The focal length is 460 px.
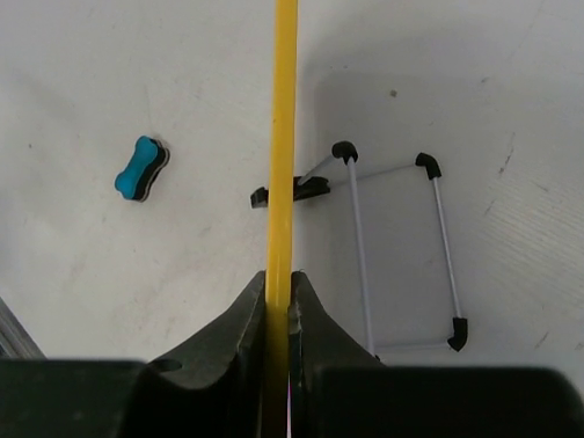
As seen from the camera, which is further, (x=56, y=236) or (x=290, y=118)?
(x=56, y=236)

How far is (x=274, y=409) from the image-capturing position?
105 mm

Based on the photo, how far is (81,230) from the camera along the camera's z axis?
584 millimetres

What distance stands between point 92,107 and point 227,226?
277mm

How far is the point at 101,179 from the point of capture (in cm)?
57.5

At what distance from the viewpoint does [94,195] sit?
1.896ft

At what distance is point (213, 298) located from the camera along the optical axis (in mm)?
471

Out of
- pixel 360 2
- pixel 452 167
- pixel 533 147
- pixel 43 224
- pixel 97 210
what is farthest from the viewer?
pixel 43 224

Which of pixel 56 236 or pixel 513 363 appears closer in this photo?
pixel 513 363

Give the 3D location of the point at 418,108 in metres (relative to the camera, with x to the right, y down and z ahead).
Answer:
(0.108, -0.094, 0.385)

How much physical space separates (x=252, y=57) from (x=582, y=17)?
0.296m

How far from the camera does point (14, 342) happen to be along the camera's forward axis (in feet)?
2.077

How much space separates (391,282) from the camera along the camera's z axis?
382mm

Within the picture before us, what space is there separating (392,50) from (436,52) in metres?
0.040

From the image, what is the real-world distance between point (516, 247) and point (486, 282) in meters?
0.035

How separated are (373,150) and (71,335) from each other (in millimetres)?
445

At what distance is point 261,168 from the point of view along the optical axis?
458 millimetres

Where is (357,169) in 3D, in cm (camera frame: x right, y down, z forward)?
(5.9, -4.4, 40.8)

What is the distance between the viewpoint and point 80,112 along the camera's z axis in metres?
0.607

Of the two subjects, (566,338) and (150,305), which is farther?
(150,305)

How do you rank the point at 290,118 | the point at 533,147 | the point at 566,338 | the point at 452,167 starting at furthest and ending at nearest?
the point at 452,167 → the point at 533,147 → the point at 566,338 → the point at 290,118

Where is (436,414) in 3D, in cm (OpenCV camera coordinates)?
(1.1, 1.5, 3.3)

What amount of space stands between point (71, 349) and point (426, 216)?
18.50 inches
